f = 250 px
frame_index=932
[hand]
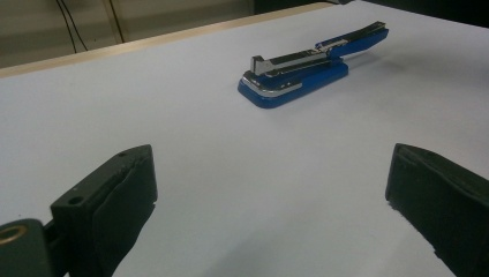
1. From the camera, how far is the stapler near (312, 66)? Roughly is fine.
274 mm
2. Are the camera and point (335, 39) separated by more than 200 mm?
yes
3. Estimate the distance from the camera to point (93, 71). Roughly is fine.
308 mm
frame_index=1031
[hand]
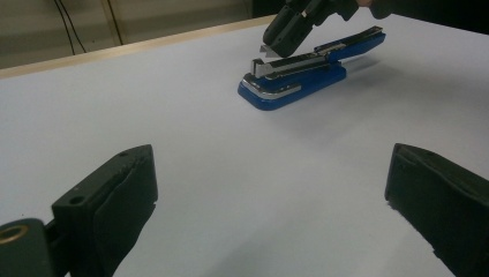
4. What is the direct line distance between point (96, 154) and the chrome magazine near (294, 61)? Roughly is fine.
210 mm
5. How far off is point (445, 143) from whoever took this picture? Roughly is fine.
218 mm
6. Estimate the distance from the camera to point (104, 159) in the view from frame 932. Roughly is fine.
195 mm
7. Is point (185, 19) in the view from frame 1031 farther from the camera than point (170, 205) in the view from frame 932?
yes
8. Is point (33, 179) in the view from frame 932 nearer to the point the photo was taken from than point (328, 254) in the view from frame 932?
no
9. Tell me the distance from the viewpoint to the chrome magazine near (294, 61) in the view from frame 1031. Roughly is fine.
269 mm
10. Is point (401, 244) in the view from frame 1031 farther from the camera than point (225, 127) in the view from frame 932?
no
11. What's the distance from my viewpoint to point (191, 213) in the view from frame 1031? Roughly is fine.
162 mm
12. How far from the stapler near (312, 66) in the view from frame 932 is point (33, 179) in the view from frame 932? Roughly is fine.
269 mm
